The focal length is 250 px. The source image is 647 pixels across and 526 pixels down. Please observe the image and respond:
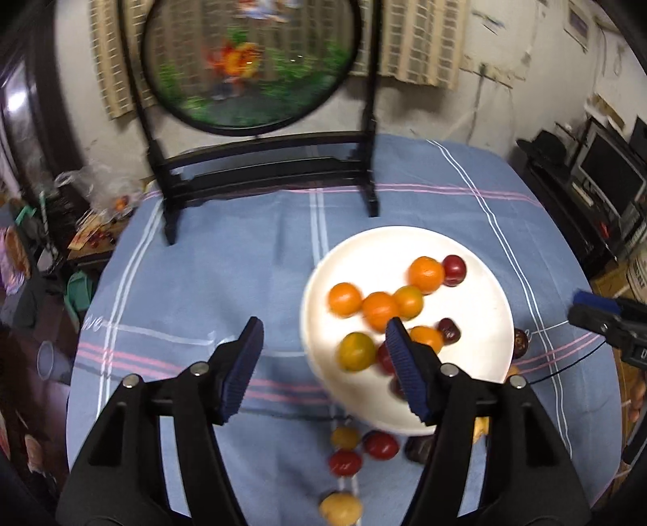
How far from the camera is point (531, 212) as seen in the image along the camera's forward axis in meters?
0.38

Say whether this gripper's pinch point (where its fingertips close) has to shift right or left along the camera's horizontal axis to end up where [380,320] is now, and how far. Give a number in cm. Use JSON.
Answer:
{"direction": "right", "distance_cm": 5.8}

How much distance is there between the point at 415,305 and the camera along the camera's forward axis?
25.3cm

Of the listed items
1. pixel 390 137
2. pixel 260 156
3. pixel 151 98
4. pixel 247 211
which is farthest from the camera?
pixel 390 137

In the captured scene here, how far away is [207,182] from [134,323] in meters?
0.25

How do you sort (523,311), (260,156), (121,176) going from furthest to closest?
(121,176)
(260,156)
(523,311)

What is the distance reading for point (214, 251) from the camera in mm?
337

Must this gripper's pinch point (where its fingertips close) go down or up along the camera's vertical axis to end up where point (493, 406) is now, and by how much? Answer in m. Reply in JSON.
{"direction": "down", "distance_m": 0.017}

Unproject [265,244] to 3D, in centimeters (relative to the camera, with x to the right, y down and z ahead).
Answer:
(-8.1, -1.7, 34.2)

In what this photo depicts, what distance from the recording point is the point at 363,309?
25.1 centimetres

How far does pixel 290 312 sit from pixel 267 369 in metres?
0.07

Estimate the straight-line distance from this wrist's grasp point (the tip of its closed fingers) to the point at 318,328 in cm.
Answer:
12.9

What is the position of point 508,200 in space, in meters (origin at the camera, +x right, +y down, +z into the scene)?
(0.385, -0.117, 0.401)

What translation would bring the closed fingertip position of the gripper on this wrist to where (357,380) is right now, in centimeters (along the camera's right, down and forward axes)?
(3.5, 9.0, 9.7)

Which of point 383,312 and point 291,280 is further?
point 291,280

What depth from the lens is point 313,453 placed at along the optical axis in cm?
18.8

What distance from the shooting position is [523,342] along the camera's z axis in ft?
0.75

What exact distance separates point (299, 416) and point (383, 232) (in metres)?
0.25

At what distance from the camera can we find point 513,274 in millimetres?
303

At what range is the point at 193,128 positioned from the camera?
0.29m

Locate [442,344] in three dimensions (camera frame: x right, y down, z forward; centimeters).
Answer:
(12.7, 9.3, 23.0)

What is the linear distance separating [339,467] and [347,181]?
0.43 m

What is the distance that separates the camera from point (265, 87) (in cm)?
27.3

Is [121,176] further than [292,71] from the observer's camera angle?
Yes

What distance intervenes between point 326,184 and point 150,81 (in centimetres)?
34.7

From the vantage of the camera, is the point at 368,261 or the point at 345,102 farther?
the point at 345,102

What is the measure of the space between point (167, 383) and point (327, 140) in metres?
0.36
